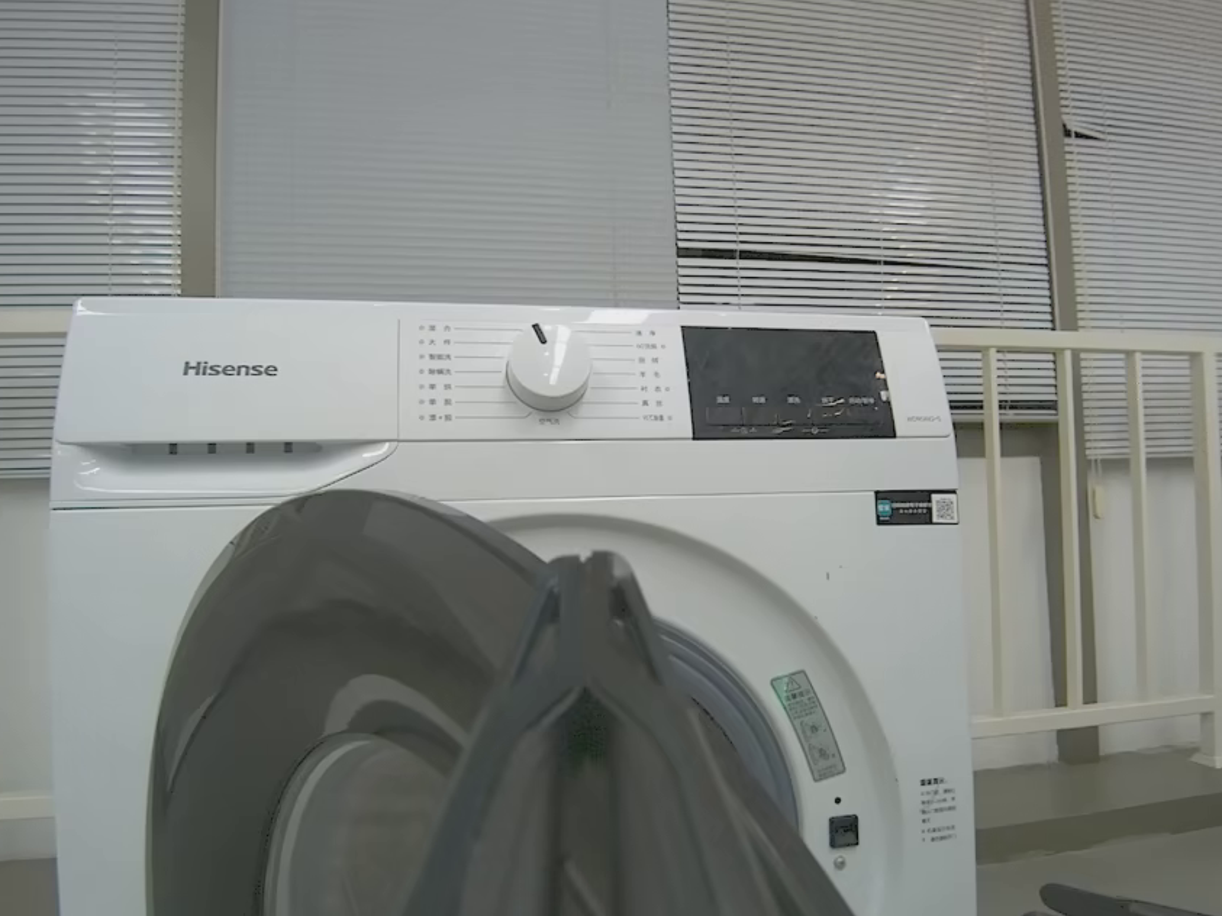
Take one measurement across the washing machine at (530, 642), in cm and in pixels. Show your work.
Real span ≈ 54.3 cm
Edge pixels: (51, 642), (964, 642)
Apparent span = 964 - 51 = 913 px
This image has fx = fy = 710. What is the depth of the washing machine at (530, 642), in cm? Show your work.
Distance = focal length × real span / apparent span = 710 × 54.3 / 913 = 42.2 cm
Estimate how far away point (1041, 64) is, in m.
1.30
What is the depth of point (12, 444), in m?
0.95
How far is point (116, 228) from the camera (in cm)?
101.8
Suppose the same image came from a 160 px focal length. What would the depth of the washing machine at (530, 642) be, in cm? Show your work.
Distance = focal length × real span / apparent span = 160 × 54.3 / 913 = 9.5 cm
